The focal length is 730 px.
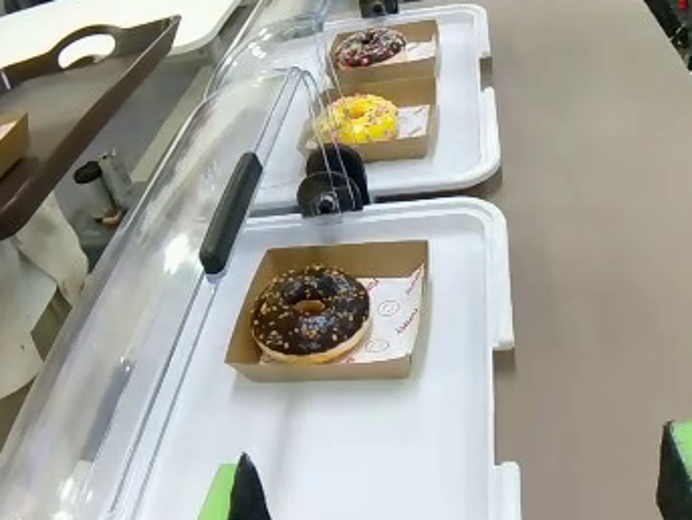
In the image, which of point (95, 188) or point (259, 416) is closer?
point (259, 416)

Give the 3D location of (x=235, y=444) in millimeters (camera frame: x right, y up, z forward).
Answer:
(-80, -132, 509)

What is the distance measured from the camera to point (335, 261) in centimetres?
60.9

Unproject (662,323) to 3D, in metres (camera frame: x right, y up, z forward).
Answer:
(0.236, -0.049, 0.511)

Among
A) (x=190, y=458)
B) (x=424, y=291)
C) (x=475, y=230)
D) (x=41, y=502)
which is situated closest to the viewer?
(x=41, y=502)

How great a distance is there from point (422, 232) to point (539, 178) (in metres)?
0.140

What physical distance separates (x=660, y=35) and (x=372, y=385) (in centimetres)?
65.3

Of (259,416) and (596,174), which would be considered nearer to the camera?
(259,416)

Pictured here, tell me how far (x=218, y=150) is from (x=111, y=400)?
0.682 ft

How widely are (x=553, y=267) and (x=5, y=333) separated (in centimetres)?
54.1

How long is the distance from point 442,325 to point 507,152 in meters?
0.256

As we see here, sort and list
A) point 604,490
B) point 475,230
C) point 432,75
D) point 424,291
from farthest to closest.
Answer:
point 432,75 → point 475,230 → point 424,291 → point 604,490

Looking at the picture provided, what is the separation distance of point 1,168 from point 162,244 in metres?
0.198

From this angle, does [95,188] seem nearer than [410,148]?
No

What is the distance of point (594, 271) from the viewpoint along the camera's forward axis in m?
0.571

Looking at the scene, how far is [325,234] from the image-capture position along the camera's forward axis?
0.642 metres

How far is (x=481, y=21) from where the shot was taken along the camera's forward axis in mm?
940

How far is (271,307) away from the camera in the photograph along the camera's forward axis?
565 mm

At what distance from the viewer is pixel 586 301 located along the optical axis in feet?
1.794

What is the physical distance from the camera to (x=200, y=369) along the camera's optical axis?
57.4cm

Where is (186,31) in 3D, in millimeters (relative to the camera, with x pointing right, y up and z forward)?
(-300, 422, 1293)

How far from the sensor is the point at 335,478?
467 millimetres

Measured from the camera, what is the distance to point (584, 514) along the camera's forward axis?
1.347 feet
